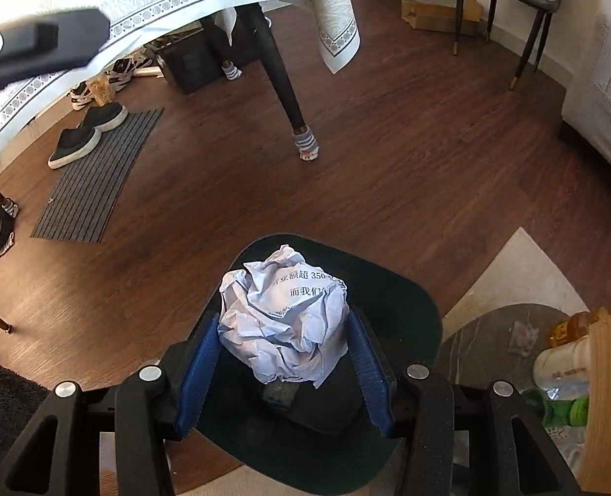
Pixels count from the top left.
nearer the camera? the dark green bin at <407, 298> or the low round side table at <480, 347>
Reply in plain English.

The dark green bin at <407, 298> and the low round side table at <480, 347> differ in depth, and the closer of them is the dark green bin.

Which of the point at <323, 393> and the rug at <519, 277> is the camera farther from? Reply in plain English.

When the point at <323, 393> and the rug at <519, 277> are compared by camera distance, the farther is the rug at <519, 277>.

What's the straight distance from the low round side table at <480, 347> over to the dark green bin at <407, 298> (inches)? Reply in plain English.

The distance separating the low round side table at <480, 347> and the dark green bin at <407, 298> is roughly 7.7 in.

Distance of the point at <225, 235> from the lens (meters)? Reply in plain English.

The point at <225, 235> appears at a camera distance of 0.657 m.

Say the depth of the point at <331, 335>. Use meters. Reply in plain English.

The point at <331, 335> sits 0.110 m from the camera.

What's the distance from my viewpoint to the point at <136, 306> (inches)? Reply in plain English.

The distance between the lens and the point at <136, 306> is 23.3 in.

